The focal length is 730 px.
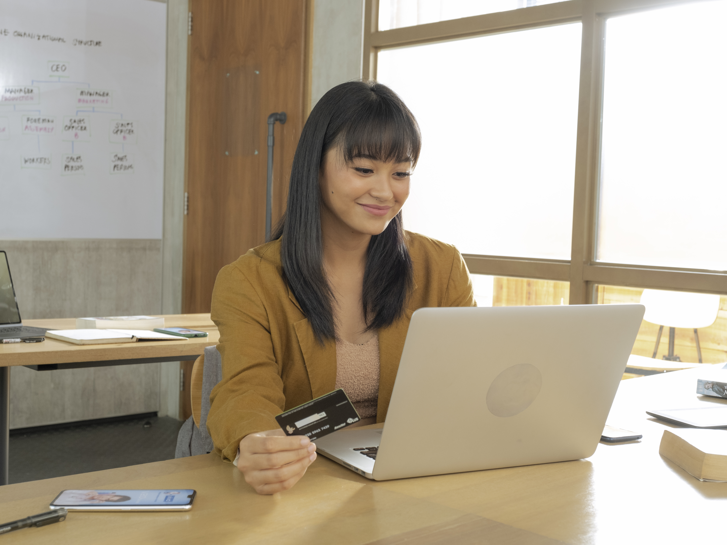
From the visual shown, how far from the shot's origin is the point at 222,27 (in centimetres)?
392

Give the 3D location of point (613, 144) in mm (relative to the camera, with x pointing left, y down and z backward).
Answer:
(-895, -457, -2607)

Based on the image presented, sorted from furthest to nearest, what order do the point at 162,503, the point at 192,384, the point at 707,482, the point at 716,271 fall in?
the point at 716,271 → the point at 192,384 → the point at 707,482 → the point at 162,503

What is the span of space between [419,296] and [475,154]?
61.7 inches

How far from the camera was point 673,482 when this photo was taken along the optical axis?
1061mm

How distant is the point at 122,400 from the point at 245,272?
3045mm

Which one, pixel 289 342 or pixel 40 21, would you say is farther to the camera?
pixel 40 21

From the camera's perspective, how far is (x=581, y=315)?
39.8 inches

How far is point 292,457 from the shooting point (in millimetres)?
966

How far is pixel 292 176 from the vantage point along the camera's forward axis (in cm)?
148

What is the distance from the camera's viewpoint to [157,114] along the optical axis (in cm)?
415

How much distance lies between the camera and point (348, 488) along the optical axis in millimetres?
982

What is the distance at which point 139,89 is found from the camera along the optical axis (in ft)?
13.3

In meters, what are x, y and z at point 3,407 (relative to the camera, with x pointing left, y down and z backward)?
(1.10, 0.41, -2.23)

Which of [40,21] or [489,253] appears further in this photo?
[40,21]

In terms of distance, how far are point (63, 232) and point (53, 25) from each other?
1073 millimetres

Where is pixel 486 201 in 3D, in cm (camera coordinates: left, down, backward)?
(-50, -29, -299)

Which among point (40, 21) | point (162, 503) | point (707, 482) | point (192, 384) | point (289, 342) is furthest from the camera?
point (40, 21)

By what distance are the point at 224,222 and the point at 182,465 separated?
116 inches

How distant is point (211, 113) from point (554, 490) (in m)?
3.41

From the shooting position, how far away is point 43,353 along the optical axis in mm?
2017

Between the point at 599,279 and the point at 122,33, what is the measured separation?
2897mm

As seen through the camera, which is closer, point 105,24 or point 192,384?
point 192,384
